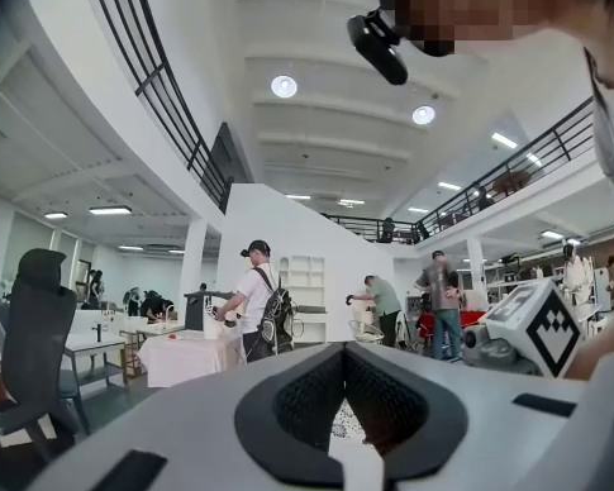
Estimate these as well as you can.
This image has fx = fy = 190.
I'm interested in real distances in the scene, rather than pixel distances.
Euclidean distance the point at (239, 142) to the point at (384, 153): 4.4m
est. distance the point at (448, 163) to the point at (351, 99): 3.4m
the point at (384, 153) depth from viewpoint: 5.7m
